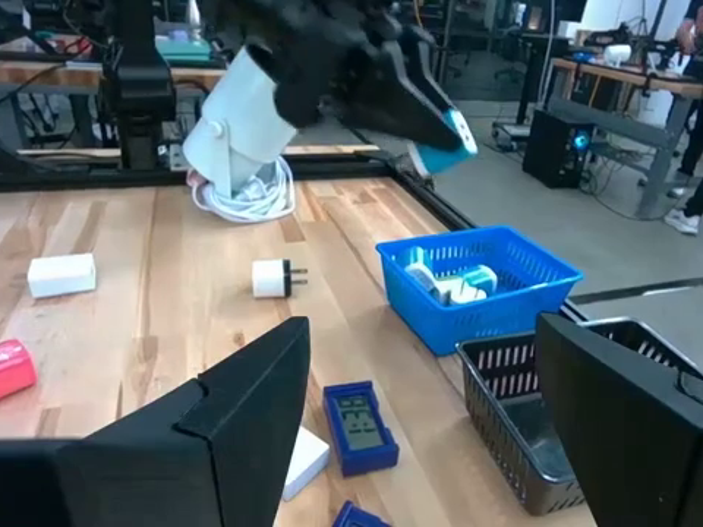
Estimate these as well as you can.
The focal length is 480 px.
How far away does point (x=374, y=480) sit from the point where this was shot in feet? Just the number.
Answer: 0.9
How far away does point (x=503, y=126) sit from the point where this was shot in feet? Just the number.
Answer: 13.9
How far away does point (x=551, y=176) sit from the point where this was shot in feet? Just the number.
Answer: 11.0
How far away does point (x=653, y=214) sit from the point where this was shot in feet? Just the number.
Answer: 9.9
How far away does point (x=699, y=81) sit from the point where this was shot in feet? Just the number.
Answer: 7.3
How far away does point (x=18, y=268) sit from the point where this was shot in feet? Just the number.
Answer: 1.6
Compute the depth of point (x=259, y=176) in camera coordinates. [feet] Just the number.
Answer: 2.1
